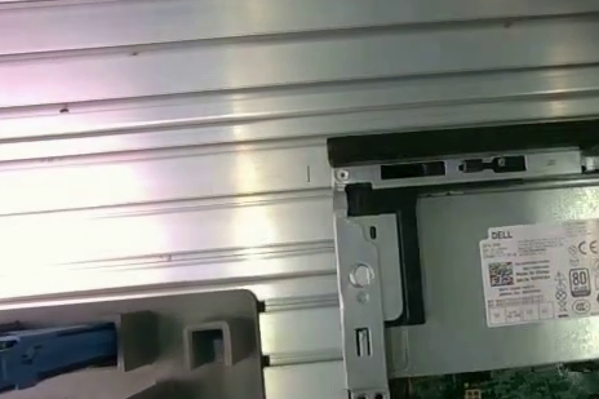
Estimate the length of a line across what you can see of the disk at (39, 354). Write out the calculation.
Actual size: about 2.5 cm
Edge pixels: (35, 330), (43, 378)
Apparent size = sqrt((43 - 35)^2 + (378 - 330)^2) = 49 px
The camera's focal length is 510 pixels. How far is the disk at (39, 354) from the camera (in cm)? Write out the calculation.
Depth = focal length * actual size / apparent size = 510 * 2.5 / 49 = 26.0 cm
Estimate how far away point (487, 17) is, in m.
0.385
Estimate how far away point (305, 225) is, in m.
0.377
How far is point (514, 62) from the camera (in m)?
0.384
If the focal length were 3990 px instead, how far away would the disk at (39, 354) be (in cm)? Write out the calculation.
Depth = focal length * actual size / apparent size = 3990 * 2.5 / 49 = 203.6 cm
